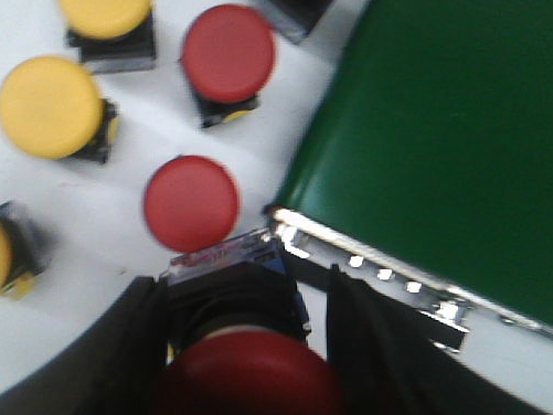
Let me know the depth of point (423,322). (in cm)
25.5 centimetres

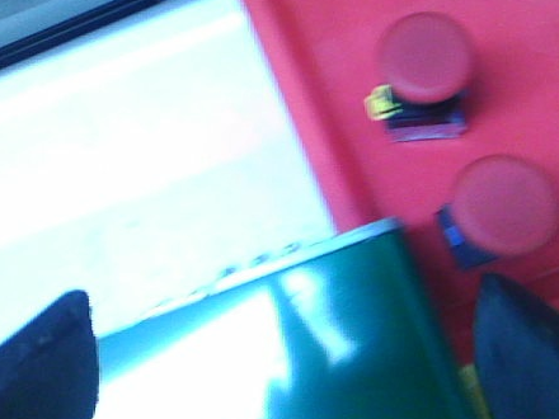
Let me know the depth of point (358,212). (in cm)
28.7 centimetres

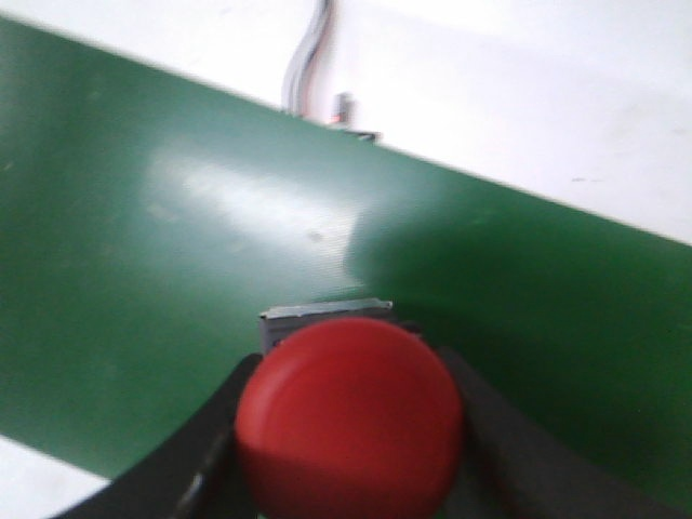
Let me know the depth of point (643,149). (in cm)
24.9 centimetres

